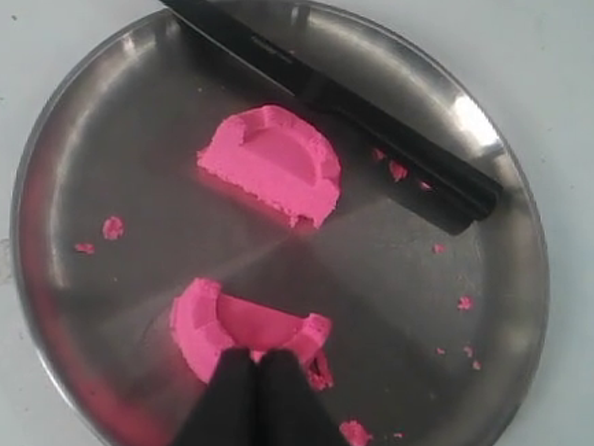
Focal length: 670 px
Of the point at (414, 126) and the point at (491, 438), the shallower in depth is the point at (491, 438).
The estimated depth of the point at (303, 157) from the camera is 13.2 inches.
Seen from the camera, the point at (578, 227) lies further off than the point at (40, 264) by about 4.7 inches.
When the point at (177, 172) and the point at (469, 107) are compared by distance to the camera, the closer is the point at (177, 172).
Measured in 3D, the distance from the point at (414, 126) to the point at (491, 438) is 6.5 inches.
